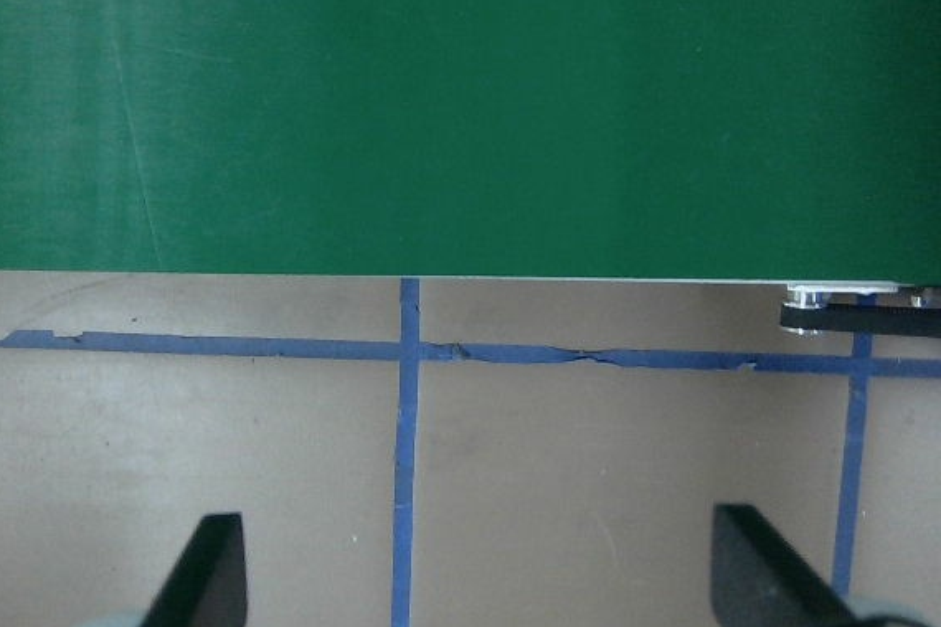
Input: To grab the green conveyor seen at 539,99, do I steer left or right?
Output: That's right.
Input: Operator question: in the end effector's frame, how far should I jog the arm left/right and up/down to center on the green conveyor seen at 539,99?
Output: Go 4.0 cm right and 10.2 cm up.
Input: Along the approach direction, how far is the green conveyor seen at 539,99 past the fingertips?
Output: 18.0 cm forward.
